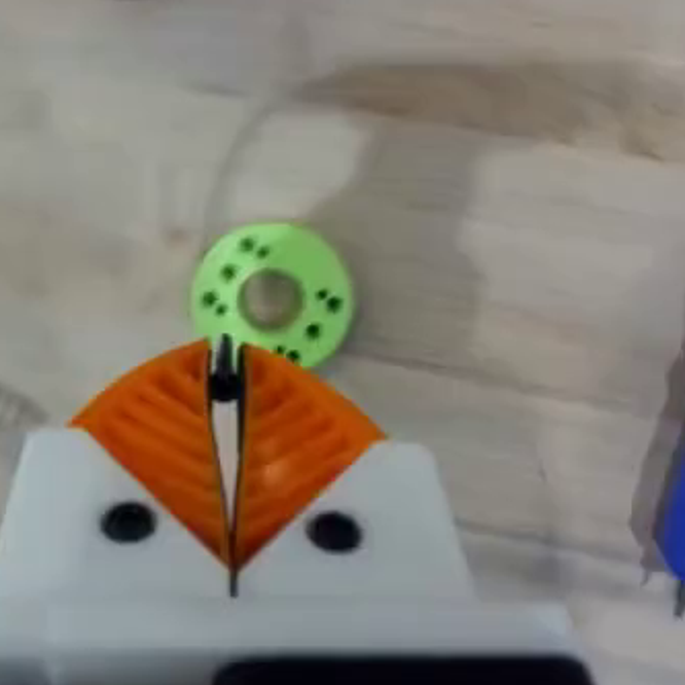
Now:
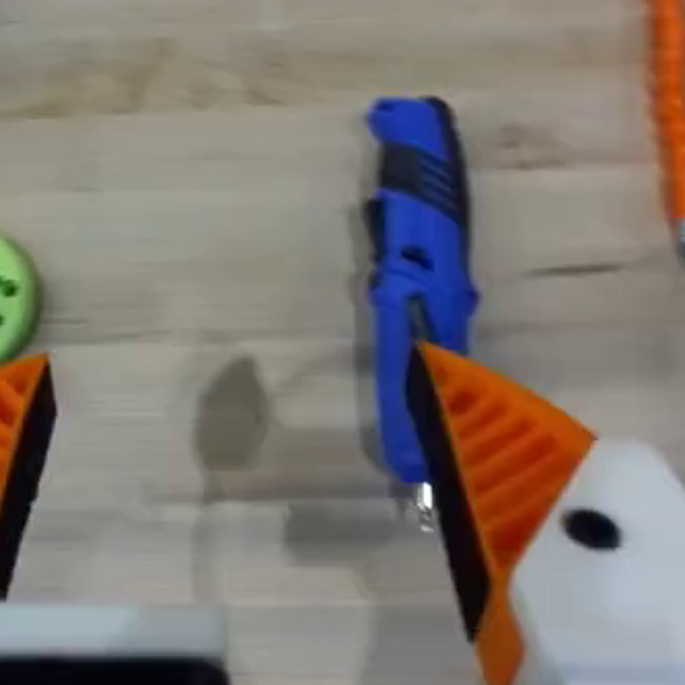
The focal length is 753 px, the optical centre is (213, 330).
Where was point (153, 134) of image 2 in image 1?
[510, 162]
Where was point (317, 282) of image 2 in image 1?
[637, 357]
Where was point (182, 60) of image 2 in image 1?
[565, 83]
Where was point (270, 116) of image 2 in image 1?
[644, 171]
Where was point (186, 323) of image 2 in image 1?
[492, 367]
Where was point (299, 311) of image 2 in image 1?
[610, 381]
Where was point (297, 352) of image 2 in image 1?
[595, 419]
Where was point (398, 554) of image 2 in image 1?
[630, 610]
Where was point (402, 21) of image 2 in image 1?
out of view
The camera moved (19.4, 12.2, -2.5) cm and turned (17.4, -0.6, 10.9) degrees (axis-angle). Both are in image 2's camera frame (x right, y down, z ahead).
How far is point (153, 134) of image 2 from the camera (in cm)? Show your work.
Same point in image 1: (510, 162)
Lens distortion: small
With the camera's turn undone = (510, 162) rotated by (-17.4, 0.6, -10.9) degrees = (495, 340)
Shift in x = 495 - 153 = 342 px
Pixels from centre = 495 - 213 = 282 px
Depth = (focal length × move right - pixels from centre × move ahead) / shift = (753 × 19.4 - 282 × (-2.5)) / 342 = (14608.2 - (-705)) / 342 = 15313.2 / 342 = 44.8 cm
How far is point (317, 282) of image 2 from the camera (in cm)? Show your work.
Same point in image 1: (637, 357)
Lens distortion: small
With the camera's turn undone = (637, 357) rotated by (-17.4, 0.6, -10.9) degrees = (685, 507)
Shift in x = 685 - 317 = 368 px
Pixels from centre = 685 - 213 = 472 px
Depth = (focal length × move right - pixels from centre × move ahead) / shift = (753 × 19.4 - 472 × (-2.5)) / 368 = (14608.2 - (-1180)) / 368 = 15788.2 / 368 = 42.9 cm
